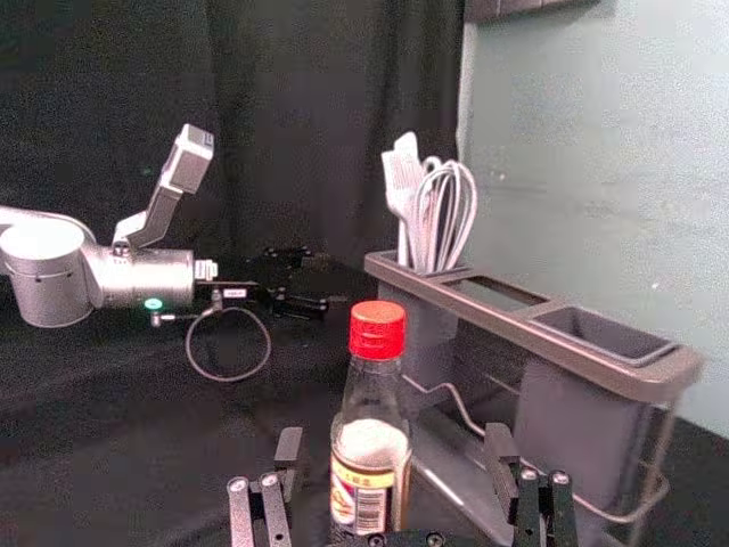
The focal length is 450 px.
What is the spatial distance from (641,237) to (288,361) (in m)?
0.600

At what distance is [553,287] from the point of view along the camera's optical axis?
871 mm

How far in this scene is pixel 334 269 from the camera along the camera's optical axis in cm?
89.0

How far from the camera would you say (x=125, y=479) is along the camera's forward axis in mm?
342

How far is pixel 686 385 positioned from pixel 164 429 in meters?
0.392

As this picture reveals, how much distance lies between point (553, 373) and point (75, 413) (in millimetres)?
416

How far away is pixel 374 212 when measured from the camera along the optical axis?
992 millimetres

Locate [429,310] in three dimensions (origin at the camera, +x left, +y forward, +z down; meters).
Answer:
(-0.051, 0.346, 0.028)

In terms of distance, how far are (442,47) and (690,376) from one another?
0.843 m

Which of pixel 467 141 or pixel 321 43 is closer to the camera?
pixel 321 43

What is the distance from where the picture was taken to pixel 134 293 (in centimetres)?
40.7

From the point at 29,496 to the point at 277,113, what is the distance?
27.63 inches

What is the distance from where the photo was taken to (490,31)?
87.7 cm

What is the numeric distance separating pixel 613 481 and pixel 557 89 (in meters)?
0.743

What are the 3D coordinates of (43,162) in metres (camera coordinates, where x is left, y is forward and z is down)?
(0.509, 0.706, -0.178)

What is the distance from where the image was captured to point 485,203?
963mm

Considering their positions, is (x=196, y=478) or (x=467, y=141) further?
(x=467, y=141)

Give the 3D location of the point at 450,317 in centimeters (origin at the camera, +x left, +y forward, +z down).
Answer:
(-6.9, 35.8, 3.4)

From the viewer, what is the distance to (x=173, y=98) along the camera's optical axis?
750 mm

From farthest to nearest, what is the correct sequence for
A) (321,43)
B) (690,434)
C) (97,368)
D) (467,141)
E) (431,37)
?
(467,141) > (431,37) > (321,43) > (97,368) > (690,434)

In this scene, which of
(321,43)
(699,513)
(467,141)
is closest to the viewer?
(699,513)

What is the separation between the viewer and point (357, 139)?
3.021 ft

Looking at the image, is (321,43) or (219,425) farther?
(321,43)
